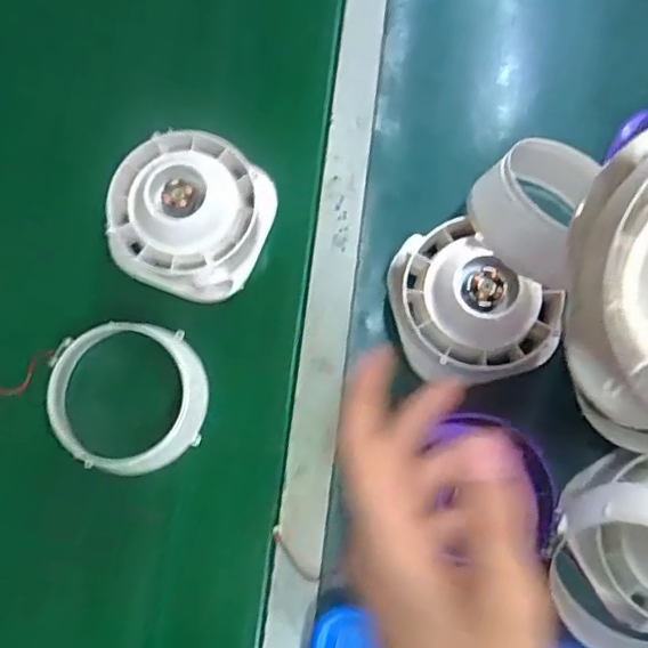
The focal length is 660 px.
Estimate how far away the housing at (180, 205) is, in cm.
58.0
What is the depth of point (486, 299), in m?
0.517
